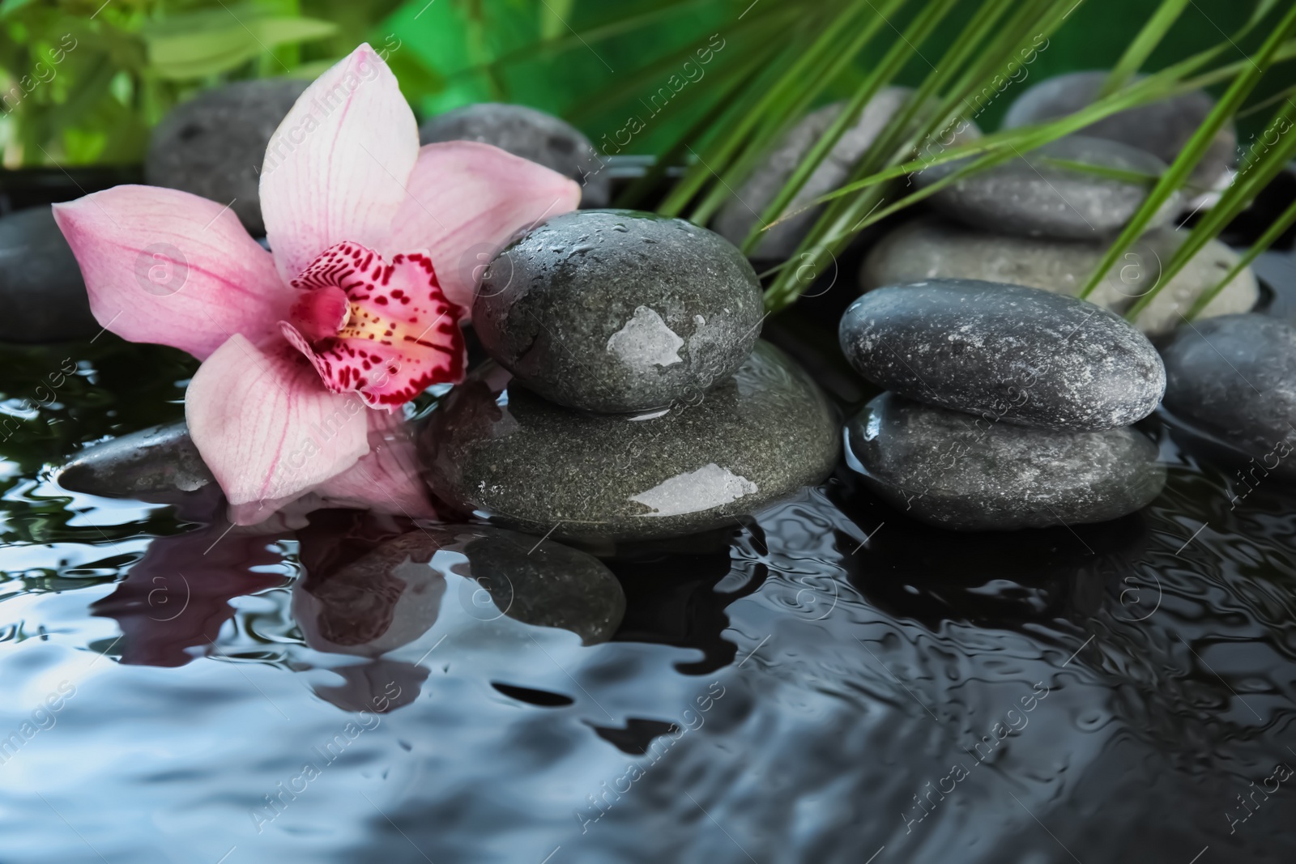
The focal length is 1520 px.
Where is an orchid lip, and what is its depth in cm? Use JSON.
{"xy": [376, 324], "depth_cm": 28.9}
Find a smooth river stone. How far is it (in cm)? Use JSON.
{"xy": [628, 455], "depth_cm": 28.6}
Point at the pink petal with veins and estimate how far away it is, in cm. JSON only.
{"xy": [338, 163], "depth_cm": 28.4}
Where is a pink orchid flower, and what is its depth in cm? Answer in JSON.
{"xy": [315, 289], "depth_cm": 28.8}
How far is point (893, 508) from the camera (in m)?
0.296
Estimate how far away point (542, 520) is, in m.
0.284
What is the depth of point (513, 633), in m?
0.256
